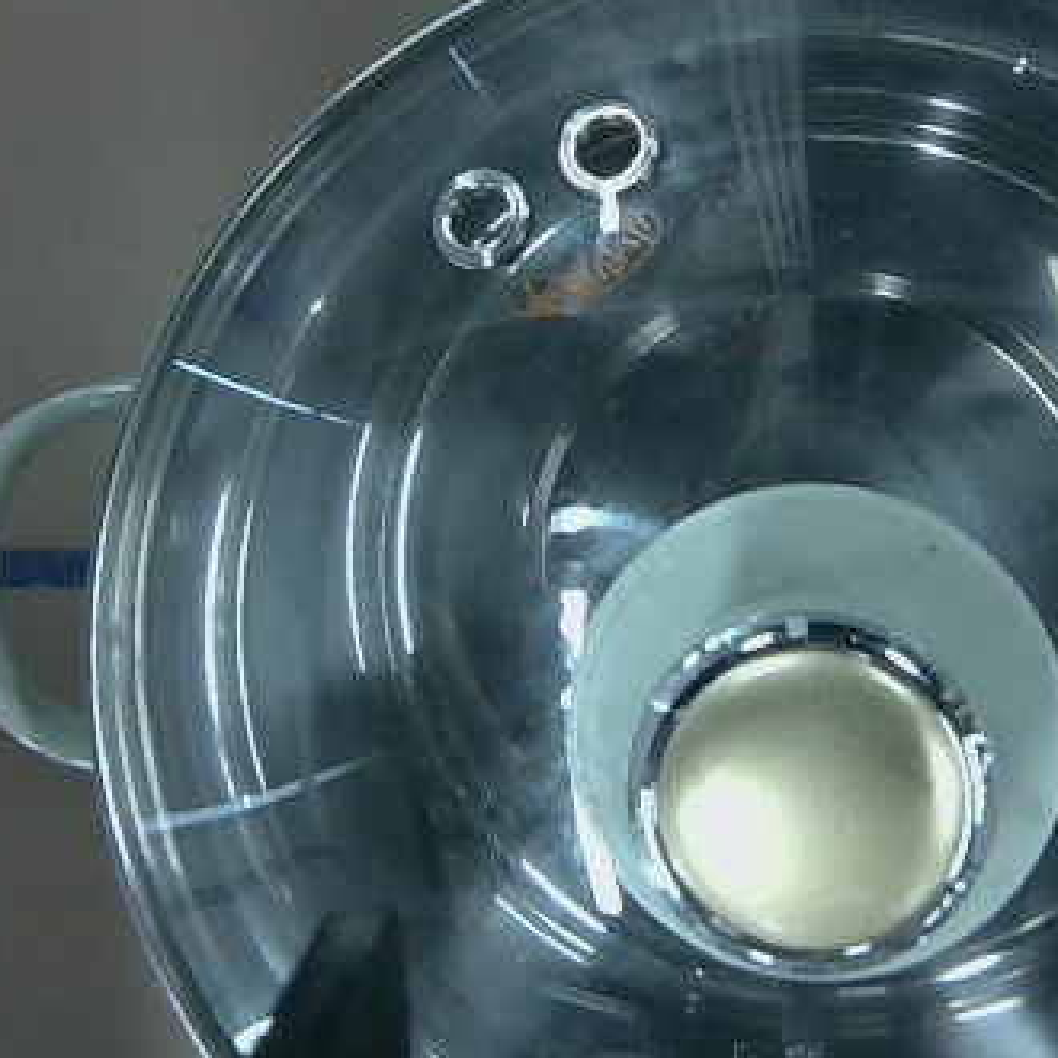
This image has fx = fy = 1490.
[request] How wide is the knob at (822, 809) from the gripper's point of view? Round it. Say it as you would aloud.
[reply] four centimetres
